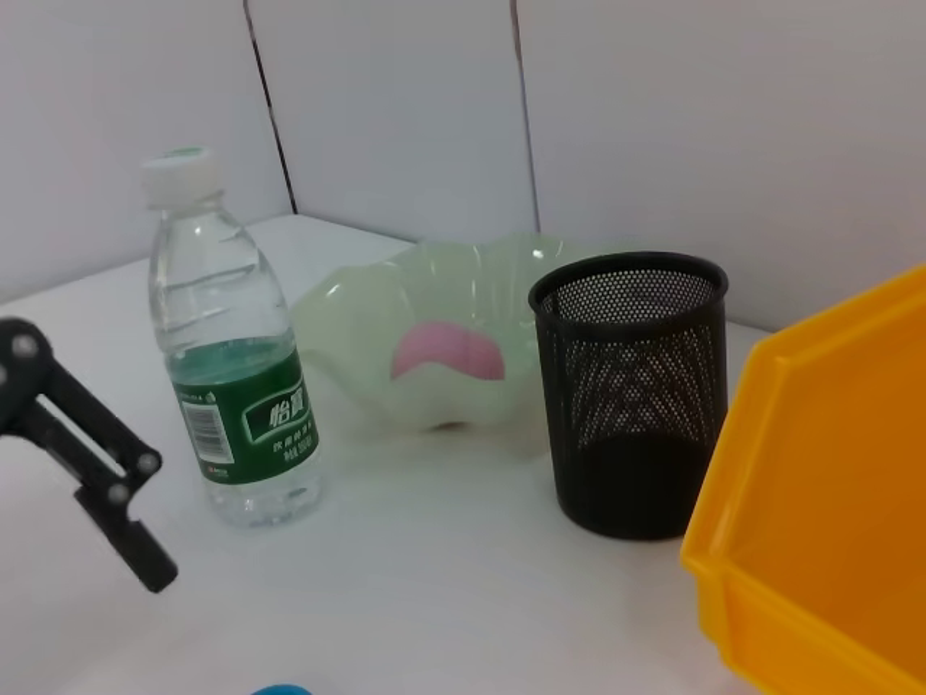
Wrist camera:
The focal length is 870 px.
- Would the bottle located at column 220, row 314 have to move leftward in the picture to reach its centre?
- No
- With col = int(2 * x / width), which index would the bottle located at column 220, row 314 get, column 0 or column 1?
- Column 0
